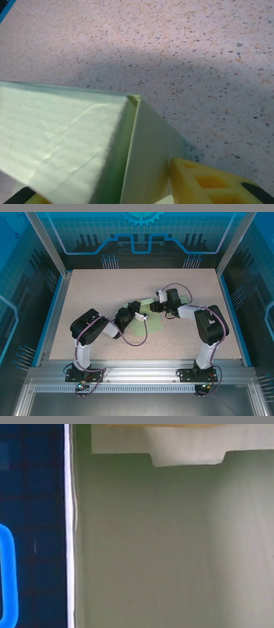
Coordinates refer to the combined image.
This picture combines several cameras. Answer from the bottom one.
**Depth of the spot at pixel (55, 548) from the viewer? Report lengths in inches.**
18.5in.

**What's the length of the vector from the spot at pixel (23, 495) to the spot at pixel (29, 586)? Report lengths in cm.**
10.8cm.

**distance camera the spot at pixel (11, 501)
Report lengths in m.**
0.463m.

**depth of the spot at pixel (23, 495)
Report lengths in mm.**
467mm.

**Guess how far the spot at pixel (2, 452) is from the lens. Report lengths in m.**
0.465m.

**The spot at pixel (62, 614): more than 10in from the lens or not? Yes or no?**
Yes.

